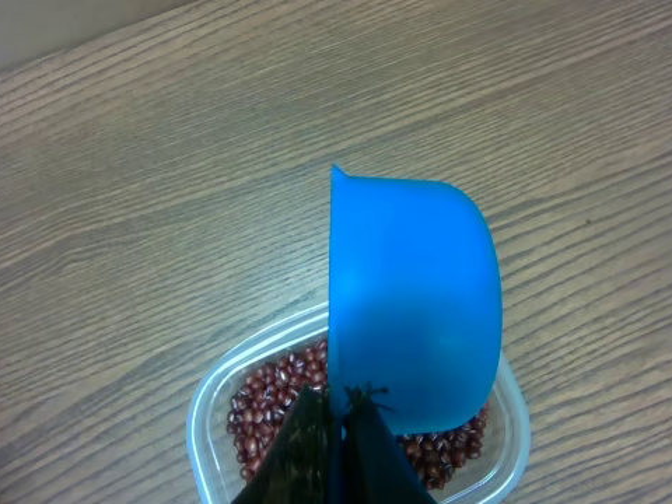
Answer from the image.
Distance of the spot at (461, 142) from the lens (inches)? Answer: 12.8
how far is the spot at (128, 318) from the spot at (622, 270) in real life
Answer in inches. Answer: 13.1
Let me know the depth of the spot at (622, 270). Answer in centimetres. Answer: 29.8
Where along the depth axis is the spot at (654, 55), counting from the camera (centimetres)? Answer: 33.2
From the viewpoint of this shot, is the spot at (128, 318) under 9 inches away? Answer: No.
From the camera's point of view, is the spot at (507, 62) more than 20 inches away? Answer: No.
